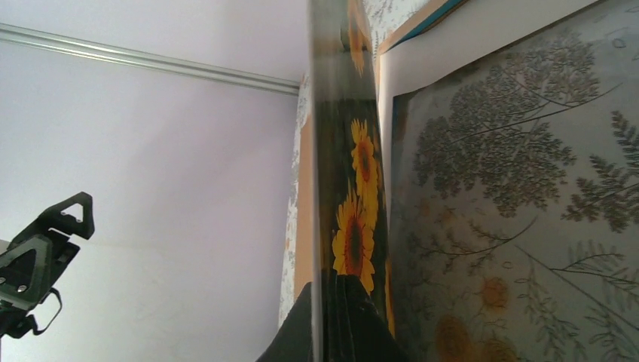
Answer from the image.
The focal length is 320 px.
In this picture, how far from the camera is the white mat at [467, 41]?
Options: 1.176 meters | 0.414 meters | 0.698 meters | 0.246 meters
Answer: 0.246 meters
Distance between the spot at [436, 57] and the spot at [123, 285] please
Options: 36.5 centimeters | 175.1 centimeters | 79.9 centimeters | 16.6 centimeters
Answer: 79.9 centimeters
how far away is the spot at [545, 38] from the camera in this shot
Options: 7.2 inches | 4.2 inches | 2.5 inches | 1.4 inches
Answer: 7.2 inches
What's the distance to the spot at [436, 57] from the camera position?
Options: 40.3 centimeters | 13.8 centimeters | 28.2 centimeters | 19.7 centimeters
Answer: 28.2 centimeters
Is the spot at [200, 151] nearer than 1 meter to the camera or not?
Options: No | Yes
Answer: Yes
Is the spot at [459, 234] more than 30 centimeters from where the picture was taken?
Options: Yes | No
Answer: No
